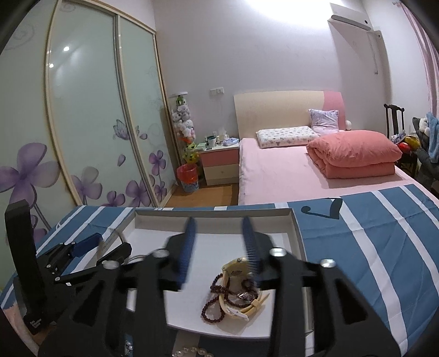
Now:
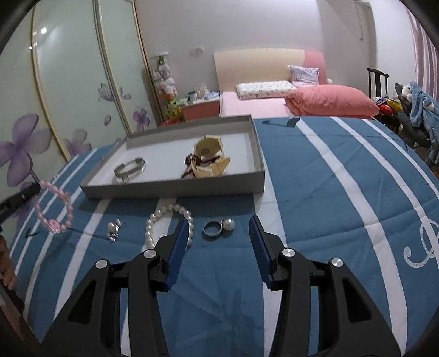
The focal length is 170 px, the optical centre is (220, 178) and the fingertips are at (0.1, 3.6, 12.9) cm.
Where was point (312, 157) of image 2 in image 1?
[361, 270]
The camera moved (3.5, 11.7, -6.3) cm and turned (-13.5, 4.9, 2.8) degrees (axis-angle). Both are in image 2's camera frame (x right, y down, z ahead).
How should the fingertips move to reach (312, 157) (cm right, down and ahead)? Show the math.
In image 1: (361, 270)
Lens distortion: too large to triangulate
Estimated depth ≈ 25.1 cm
Right of the camera ≈ 15.3 cm
Down from the camera ≈ -3.5 cm
Offset = (right, down, depth) - fingertips = (15.3, -3.5, 25.1) - (0.1, 3.6, 12.9) = (15.2, -7.1, 12.2) cm
Between the fingers? no
